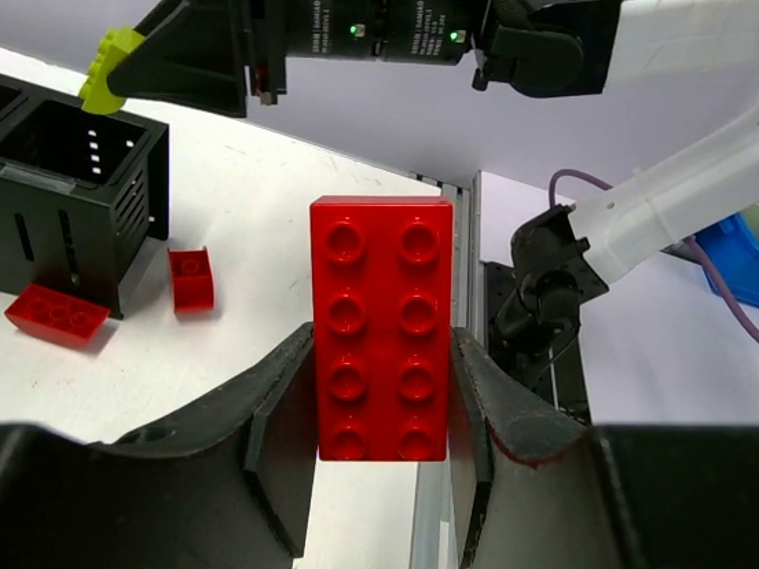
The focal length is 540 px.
What is the true length of the red lego seen at x=380, y=248, not its size in pixels? 6.3 cm
